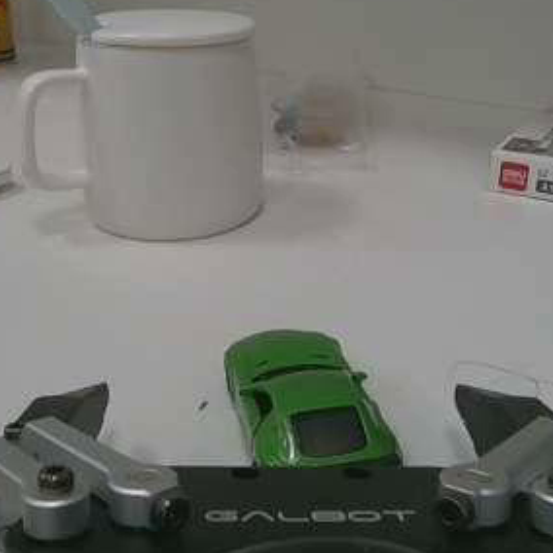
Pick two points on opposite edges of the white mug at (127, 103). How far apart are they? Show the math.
True size ≈ 11.7 cm
Edges: (20, 95), (266, 114)
Size in the image = √((266 − 20)² + (114 − 95)²) = 247 px
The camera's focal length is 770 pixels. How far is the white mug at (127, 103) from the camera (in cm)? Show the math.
Distance from the camera = focal length × true size / size in the image = 770 × 11.7 / 247 = 36.5 cm
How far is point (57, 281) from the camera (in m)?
0.32
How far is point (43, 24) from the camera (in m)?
0.87
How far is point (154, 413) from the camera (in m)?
0.24
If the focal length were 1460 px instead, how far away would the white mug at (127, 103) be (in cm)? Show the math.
Distance from the camera = focal length × true size / size in the image = 1460 × 11.7 / 247 = 69.2 cm
